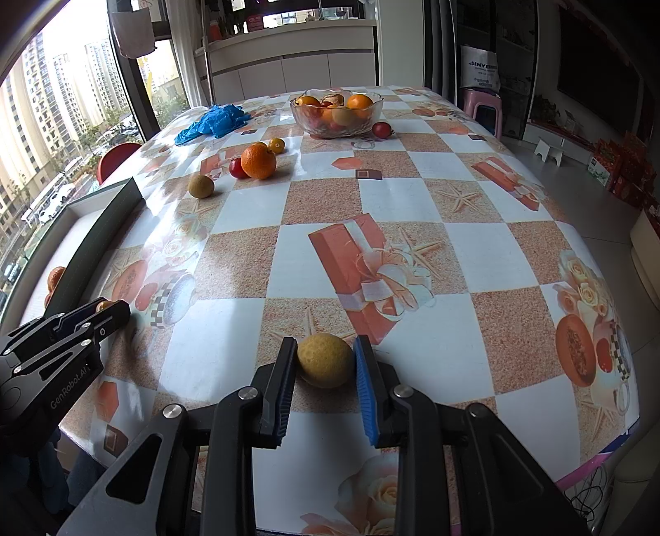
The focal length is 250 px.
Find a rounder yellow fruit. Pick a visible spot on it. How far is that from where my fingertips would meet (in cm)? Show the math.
Where the fingertips would meet: at (326, 351), depth ~ 12.9 cm
Rounder yellow fruit: at (325, 360), depth ~ 10.2 cm
Forward = object depth - fingertip depth = 10.2 - 12.9 = -2.7 cm
Right of the fingertips ~ -0.1 cm
Down from the fingertips ~ -0.4 cm
Total distance = sqrt(forward**2 + right**2 + down**2) = sqrt((-2.7)**2 + (-0.1)**2 + (-0.4)**2) = 2.7 cm
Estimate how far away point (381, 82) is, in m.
1.127
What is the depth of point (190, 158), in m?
0.315
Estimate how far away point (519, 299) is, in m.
0.129
